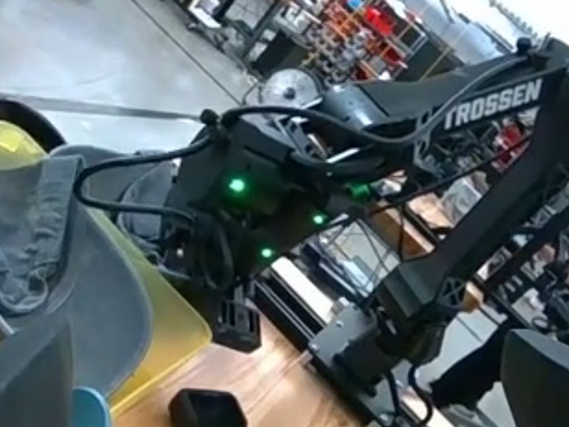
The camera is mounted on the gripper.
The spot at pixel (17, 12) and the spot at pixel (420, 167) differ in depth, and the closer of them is the spot at pixel (420, 167).
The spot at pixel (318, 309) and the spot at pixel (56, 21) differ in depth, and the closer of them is the spot at pixel (318, 309).
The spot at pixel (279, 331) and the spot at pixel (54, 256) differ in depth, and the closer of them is the spot at pixel (54, 256).
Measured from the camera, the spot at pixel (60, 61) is 342 centimeters away.
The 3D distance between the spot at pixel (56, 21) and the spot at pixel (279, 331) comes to 376 centimeters.
